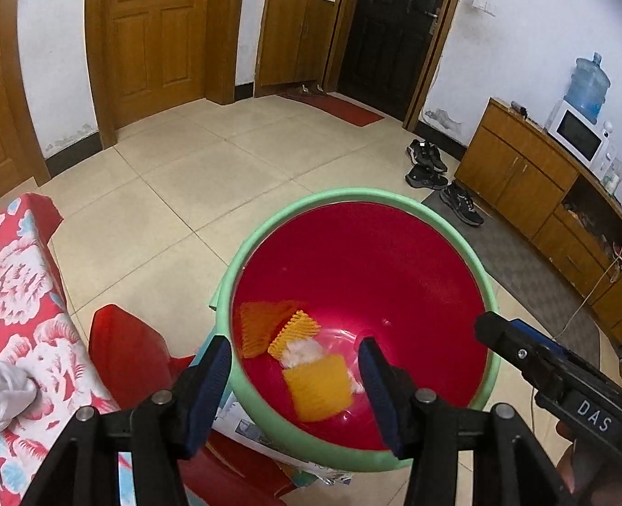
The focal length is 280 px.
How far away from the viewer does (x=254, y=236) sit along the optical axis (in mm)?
242

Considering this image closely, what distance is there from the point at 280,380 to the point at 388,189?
1.151 m

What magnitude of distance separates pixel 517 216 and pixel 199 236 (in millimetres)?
1554

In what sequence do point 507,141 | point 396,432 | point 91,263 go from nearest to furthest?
point 396,432
point 91,263
point 507,141

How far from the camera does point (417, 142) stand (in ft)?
4.954

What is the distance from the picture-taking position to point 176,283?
782mm

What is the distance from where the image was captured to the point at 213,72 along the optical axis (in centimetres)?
159.5

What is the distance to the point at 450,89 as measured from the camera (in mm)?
1570

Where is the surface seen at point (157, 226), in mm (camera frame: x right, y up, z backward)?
(-556, 105, -914)

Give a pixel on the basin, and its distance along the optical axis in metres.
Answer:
[482, 282], 0.227 metres

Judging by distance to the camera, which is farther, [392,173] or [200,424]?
[392,173]

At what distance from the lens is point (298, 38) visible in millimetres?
1706

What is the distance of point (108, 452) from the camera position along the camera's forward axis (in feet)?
0.163

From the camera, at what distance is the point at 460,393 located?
19.7 centimetres

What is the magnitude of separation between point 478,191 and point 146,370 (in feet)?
5.393

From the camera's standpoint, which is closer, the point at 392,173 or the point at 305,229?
the point at 305,229

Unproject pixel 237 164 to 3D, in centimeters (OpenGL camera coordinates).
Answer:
(-33.7, 41.2, -122.9)

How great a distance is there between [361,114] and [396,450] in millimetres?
2258
